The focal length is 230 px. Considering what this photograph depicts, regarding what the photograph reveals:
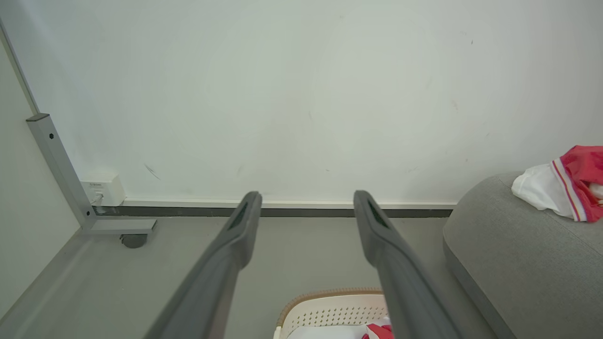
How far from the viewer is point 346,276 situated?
648 millimetres

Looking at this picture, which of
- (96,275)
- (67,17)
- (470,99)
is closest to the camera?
(67,17)

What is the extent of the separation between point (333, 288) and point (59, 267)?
69.6 cm

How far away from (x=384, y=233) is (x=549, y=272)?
532 mm

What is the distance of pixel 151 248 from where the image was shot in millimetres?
656

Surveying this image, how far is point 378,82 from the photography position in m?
0.610

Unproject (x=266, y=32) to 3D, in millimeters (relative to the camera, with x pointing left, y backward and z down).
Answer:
(82, -527, -341)

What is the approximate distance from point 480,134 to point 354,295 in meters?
0.657

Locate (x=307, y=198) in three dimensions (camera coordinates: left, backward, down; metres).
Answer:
(-0.018, -0.795, 0.069)

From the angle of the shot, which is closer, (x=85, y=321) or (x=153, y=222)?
(x=85, y=321)

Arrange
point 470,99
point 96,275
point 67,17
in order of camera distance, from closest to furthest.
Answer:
1. point 67,17
2. point 96,275
3. point 470,99

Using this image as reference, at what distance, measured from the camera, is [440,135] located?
0.712m

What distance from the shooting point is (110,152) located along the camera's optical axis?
2.104ft

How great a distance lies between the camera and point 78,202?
561 millimetres

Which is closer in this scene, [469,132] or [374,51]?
[374,51]

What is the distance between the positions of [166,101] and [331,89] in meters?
0.432

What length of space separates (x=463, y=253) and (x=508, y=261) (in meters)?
0.117

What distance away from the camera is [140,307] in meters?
0.518

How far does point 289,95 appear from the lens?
1.992 feet

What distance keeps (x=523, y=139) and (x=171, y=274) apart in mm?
1169

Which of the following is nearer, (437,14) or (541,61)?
(437,14)

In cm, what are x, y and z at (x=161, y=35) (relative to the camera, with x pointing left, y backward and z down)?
(32.1, -51.0, -32.9)

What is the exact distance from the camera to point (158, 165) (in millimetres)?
675
